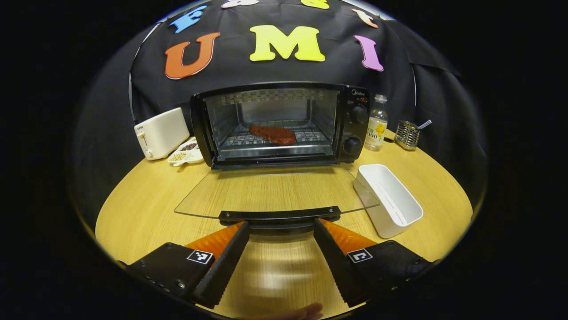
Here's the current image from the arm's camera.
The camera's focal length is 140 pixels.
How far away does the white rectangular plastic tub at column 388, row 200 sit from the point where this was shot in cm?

19.6 cm

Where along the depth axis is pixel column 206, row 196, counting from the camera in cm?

23.6 cm

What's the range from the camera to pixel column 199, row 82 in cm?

43.1 cm

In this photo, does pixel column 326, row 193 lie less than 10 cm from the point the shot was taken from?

no

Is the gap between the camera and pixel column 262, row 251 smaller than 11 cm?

no

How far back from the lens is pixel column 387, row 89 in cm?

49.7 cm

